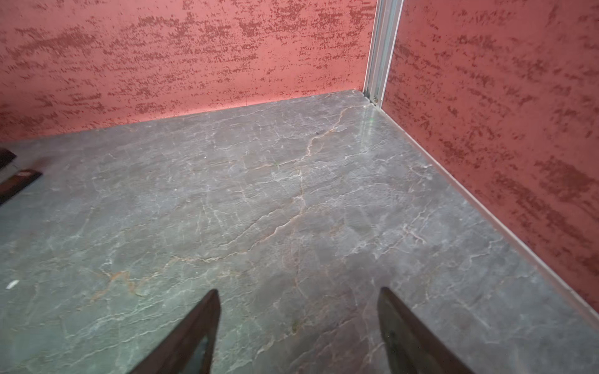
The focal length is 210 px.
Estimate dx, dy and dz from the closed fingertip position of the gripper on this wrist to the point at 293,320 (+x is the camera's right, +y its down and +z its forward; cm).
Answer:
(-0.2, 4.6, 6.3)

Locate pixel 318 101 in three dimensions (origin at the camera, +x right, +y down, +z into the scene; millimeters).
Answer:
(44, -148, 407)

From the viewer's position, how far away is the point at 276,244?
202mm

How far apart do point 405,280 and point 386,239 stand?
3.7 centimetres

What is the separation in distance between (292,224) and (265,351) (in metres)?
0.102

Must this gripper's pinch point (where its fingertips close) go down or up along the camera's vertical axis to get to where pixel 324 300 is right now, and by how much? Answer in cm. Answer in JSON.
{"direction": "down", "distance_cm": 3.6}

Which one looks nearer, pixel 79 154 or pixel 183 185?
pixel 183 185

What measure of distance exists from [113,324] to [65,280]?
0.074 metres

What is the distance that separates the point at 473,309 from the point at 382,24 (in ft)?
1.420

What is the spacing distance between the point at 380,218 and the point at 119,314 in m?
0.242

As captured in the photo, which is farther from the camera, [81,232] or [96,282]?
[81,232]

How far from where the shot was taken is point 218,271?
18.7cm

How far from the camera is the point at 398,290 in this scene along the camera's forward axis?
16.8 centimetres

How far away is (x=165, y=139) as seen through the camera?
13.56 inches

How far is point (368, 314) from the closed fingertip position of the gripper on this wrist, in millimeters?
93

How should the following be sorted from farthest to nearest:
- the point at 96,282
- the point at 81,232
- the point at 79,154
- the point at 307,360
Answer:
the point at 79,154
the point at 81,232
the point at 96,282
the point at 307,360

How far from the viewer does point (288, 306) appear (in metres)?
0.165

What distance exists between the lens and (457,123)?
0.980 ft

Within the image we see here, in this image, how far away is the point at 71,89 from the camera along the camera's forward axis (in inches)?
14.40

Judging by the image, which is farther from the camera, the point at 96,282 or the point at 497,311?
the point at 96,282

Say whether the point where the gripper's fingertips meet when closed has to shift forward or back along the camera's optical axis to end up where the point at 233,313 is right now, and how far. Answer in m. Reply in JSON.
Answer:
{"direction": "forward", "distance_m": 0.068}

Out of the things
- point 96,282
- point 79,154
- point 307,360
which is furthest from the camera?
point 79,154

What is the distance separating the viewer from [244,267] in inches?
7.43

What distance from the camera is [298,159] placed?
0.950 ft

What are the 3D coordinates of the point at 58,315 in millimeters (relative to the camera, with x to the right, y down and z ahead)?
(-192, 100, 170)

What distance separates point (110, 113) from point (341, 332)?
0.513 metres

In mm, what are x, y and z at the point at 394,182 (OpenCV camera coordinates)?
(118, -1, 251)
